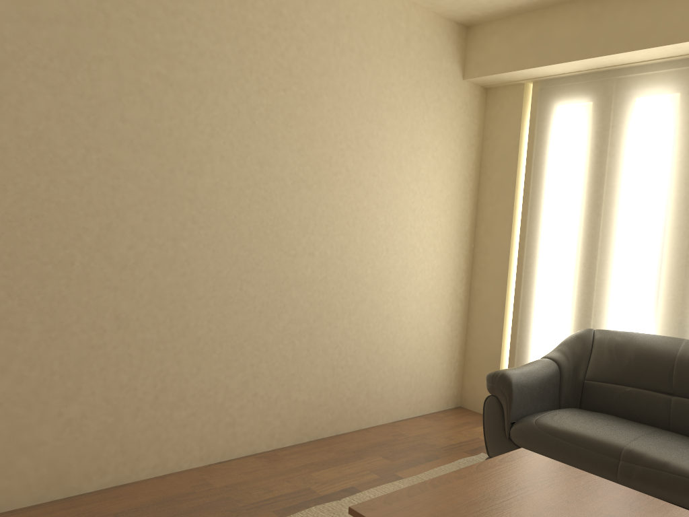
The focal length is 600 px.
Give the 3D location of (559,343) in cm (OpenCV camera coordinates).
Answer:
(153, 61, 425)

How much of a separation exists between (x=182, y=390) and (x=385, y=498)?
1579mm

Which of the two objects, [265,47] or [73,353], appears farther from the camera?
[265,47]

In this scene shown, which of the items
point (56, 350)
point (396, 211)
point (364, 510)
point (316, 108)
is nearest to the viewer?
point (364, 510)

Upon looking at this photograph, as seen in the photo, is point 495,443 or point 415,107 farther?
point 415,107

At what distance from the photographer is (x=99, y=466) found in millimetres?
3022

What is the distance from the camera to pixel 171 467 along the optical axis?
3.28m

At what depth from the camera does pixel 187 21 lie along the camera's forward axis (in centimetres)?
311

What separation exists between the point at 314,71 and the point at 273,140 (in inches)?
21.0

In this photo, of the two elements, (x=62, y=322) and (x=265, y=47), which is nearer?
(x=62, y=322)

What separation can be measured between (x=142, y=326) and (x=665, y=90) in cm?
343

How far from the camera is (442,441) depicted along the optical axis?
13.4 ft

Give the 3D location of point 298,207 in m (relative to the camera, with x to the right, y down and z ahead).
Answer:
(-0.28, -0.31, 3.68)

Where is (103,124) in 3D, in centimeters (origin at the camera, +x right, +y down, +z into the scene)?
(-116, -65, 289)

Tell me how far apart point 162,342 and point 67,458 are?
706 mm

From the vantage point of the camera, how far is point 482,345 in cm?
478

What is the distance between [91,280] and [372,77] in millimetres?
2213

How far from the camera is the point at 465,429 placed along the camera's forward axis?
436 cm

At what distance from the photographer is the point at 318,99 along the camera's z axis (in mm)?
3709

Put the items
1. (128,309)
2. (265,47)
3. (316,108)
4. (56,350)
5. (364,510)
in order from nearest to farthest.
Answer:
(364,510)
(56,350)
(128,309)
(265,47)
(316,108)

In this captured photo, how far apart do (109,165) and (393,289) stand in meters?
2.15

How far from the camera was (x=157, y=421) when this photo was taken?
3.20 meters

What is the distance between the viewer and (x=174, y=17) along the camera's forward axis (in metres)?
3.07
